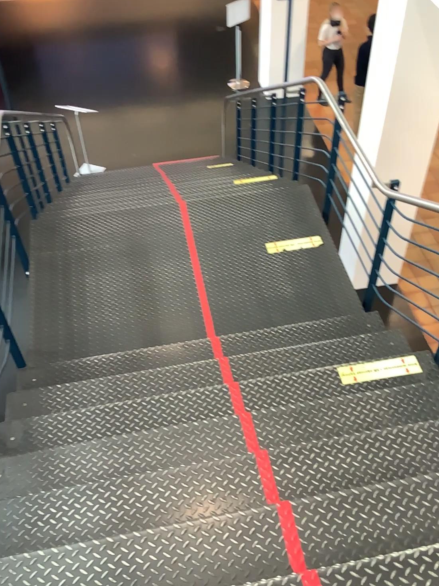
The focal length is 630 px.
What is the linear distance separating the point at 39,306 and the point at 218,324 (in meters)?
1.20

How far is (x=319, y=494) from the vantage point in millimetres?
2228

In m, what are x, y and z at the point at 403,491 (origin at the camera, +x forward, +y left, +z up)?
(2.18, -0.64, -0.69)

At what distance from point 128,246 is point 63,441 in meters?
2.01

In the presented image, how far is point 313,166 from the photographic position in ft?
16.3

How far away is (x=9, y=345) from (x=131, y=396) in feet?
2.76

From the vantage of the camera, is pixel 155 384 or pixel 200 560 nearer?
pixel 200 560

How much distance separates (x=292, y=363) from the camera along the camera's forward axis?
3.38 meters

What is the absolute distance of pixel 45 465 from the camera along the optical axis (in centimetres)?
262

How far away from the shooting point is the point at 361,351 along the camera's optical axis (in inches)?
134

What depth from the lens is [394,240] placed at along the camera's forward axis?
395cm

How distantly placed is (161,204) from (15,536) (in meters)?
3.23

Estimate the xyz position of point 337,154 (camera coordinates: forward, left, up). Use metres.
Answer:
(4.36, -0.82, 0.96)

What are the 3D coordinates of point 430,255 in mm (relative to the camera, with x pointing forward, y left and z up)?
(3199, -1073, 190)

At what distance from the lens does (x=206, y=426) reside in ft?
9.12

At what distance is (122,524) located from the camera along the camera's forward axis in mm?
2188

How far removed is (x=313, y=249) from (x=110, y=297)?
57.2 inches

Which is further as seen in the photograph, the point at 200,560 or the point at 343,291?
the point at 343,291

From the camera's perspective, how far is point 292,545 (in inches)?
65.4

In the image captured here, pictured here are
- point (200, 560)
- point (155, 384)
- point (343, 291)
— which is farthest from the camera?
point (343, 291)

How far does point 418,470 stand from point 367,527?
37 cm

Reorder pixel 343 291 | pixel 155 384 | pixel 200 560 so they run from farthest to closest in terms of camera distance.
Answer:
pixel 343 291
pixel 155 384
pixel 200 560
